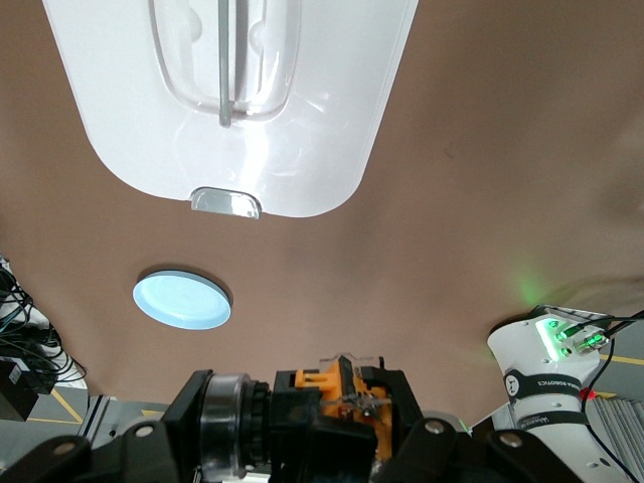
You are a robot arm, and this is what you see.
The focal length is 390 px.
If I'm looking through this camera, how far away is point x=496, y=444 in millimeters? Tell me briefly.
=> The depth of point x=496, y=444 is 101 mm.
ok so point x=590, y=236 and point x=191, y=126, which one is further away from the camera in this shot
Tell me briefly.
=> When point x=590, y=236 and point x=191, y=126 are compared by camera distance, the farther is point x=590, y=236.
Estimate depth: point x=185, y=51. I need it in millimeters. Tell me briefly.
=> Point x=185, y=51 is at a depth of 270 mm.
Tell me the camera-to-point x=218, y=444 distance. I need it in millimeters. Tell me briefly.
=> From the lens, point x=218, y=444 is about 128 mm away.
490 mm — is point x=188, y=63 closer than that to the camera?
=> yes
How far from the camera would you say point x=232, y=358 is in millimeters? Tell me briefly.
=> In camera coordinates, point x=232, y=358 has a depth of 958 mm.
